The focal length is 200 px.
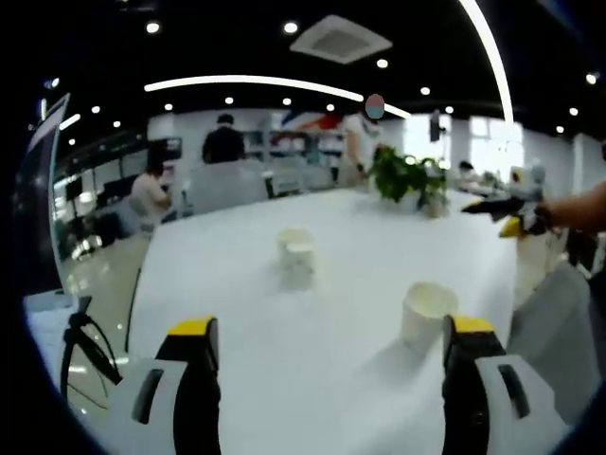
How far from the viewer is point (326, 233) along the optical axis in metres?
0.668

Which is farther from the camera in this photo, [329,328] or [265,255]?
[265,255]

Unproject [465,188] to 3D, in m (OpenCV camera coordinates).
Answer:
(2.506, -0.791, 2.847)

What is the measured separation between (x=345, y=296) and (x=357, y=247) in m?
0.216

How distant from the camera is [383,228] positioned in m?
0.710

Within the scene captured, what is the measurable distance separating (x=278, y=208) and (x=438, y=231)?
2.425 feet

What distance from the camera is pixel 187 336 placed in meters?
0.073

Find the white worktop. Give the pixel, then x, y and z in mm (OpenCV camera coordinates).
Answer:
[341,378], at (23, 184, 207)

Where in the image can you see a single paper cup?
(428,316)

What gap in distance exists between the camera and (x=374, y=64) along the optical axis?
2854 mm

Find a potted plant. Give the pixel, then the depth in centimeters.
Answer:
(406, 183), 81.0 centimeters

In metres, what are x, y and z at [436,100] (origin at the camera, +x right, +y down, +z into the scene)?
(2.880, -3.337, 3.680)

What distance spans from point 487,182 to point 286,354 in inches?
175.32

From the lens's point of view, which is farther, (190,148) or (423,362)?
(190,148)

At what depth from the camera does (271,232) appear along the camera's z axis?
679 mm

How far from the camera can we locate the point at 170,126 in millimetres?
3265

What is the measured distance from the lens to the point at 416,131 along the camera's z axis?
511.0 cm

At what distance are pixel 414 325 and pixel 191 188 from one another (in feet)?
3.667

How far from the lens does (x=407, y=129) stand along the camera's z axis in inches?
209.49
